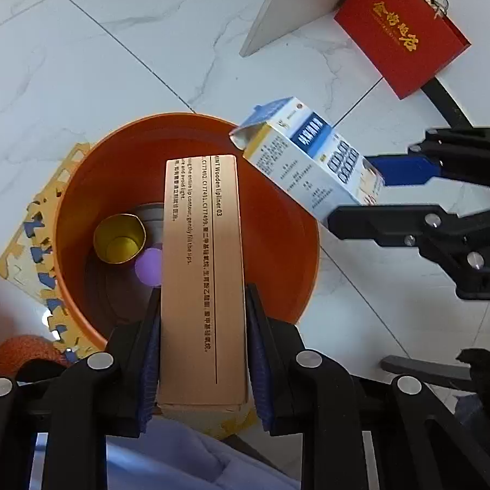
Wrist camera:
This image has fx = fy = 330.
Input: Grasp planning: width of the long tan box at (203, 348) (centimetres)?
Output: 2.6 centimetres.
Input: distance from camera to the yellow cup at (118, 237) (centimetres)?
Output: 47.1 centimetres.
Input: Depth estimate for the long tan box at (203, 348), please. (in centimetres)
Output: 9.6 centimetres.
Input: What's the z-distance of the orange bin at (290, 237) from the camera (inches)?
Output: 13.1 inches.
